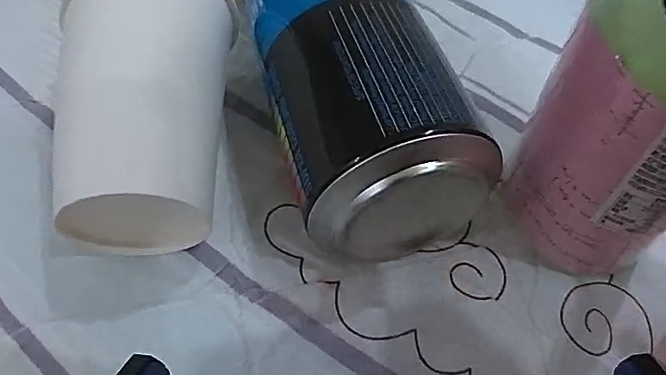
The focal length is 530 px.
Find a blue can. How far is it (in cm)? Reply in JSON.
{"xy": [392, 159], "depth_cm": 14.0}
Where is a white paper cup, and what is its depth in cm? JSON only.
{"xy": [148, 27], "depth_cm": 15.0}
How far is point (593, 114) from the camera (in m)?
0.14
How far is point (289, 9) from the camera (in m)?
0.17
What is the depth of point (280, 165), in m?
0.20
